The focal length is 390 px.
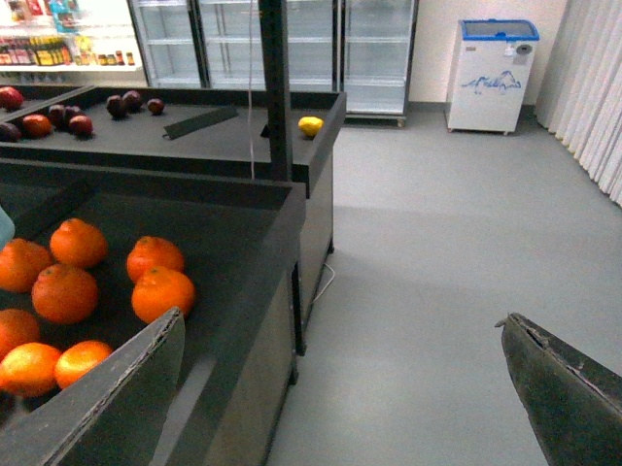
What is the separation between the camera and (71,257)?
2.385 ft

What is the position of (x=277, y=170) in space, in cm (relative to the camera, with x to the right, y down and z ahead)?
(-8.2, -16.3, 93.8)

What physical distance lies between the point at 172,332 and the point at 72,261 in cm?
76.6

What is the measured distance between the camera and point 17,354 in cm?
52.9

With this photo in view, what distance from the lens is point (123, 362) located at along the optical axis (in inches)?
3.00

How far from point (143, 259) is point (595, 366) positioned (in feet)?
2.331

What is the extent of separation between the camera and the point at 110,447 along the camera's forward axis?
69 millimetres

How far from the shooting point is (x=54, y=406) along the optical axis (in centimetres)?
6.6

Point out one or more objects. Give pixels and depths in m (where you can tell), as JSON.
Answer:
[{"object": "dark post", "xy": [276, 86], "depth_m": 0.841}, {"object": "lemon", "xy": [311, 126]}]

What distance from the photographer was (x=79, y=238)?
732 mm

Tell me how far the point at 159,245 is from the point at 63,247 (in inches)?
7.38

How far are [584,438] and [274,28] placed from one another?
0.851 meters

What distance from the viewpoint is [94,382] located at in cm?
7.1

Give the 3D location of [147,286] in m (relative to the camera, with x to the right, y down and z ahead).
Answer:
(-0.266, 0.080, 0.626)

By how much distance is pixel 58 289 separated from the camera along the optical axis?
2.024ft
